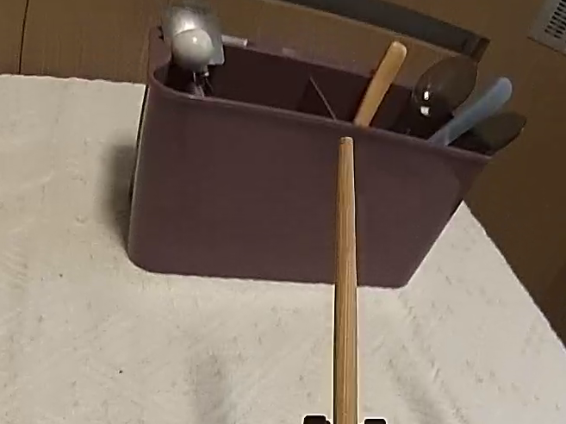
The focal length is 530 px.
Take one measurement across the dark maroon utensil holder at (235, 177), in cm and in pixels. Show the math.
Actual size ~ 12.7 cm
Opposite edges: (297, 281), (322, 65)
Apparent size = sqrt((322 - 297)**2 + (281 - 65)**2) = 217 px
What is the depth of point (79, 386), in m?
0.205
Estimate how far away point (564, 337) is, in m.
0.893
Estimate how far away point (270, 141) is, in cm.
22.9
